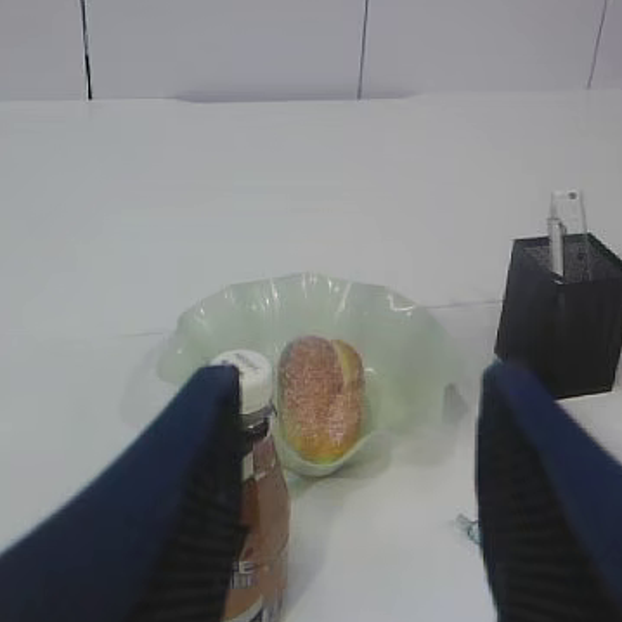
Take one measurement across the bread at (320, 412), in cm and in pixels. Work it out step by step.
True span ≈ 8.7 cm
Edge pixels: (320, 338), (320, 461)
Span in pixels = 461 - 338 = 123 px
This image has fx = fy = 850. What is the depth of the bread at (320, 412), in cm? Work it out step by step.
Distance from the camera = focal length · true span / span in pixels = 850 · 8.7 / 123 = 60.1 cm
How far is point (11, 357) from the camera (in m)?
0.684
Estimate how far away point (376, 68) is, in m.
1.321
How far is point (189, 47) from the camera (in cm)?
122.8
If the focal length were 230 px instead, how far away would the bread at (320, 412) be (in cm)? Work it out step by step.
Distance from the camera = focal length · true span / span in pixels = 230 · 8.7 / 123 = 16.3 cm
